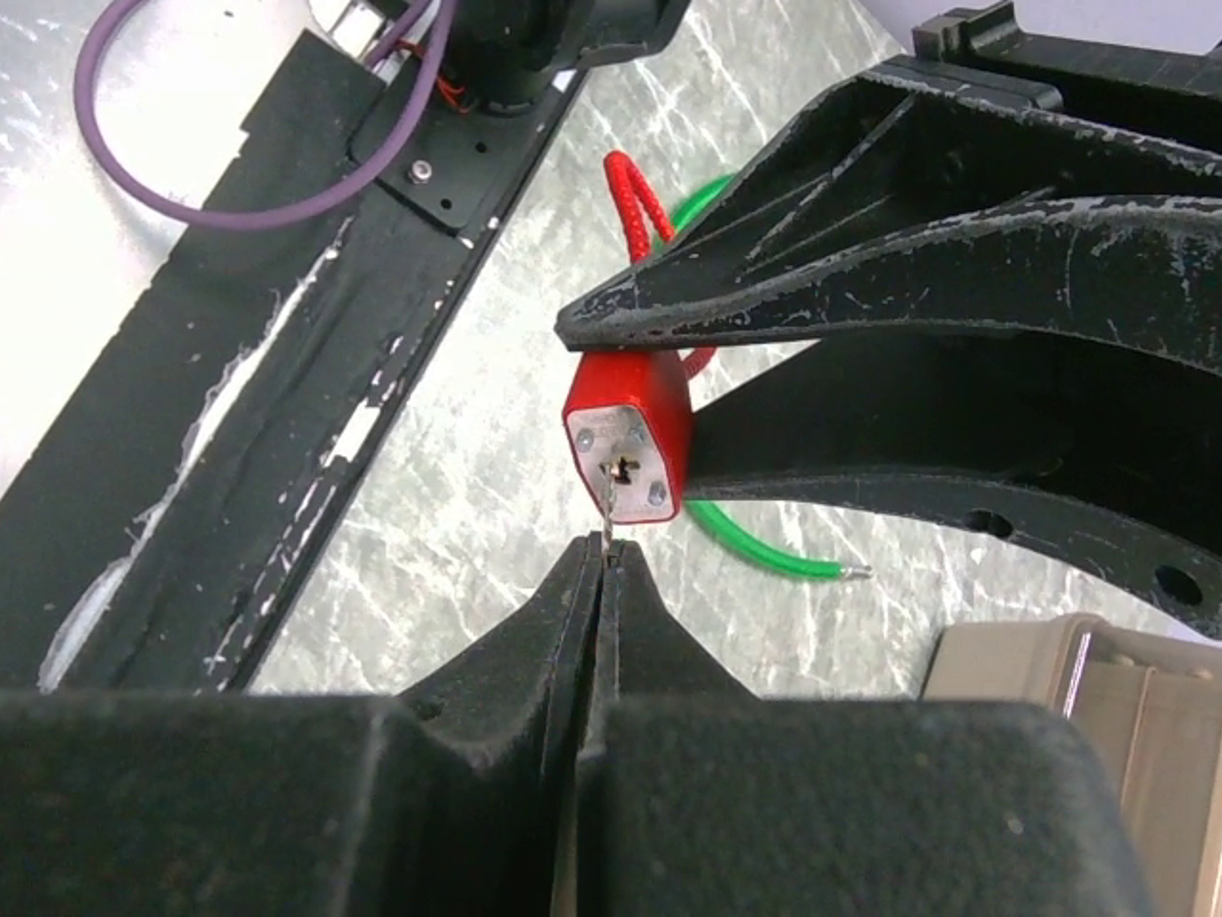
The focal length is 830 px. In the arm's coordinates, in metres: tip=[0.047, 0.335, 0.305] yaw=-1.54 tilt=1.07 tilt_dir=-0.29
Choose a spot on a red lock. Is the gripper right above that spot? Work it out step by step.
Red lock: pixel (629, 409)
Going straight down, the gripper lands at: (329, 554)
Offset right in the picture ≈ 0.005 m
Offset up in the picture ≈ 0.027 m
Picture right, in the arm's axes = (cos(yaw), sin(yaw)) = (cos(-1.54), sin(-1.54)) = (0.031, -1.000)
Picture up, in the arm's axes = (-sin(yaw), cos(yaw)) = (1.000, 0.031)
Move = offset right × picture right + offset up × picture up = 0.005 × (0.031, -1.000) + 0.027 × (1.000, 0.031) = (0.027, -0.004) m
Goal = tip + move = (0.047, 0.335) + (0.027, -0.004) = (0.074, 0.331) m
Distance to move = √(0.027² + (-0.004)²) = 0.027 m
Lined up (within 0.02 m)? 0.027 ≥ 0.02, so no
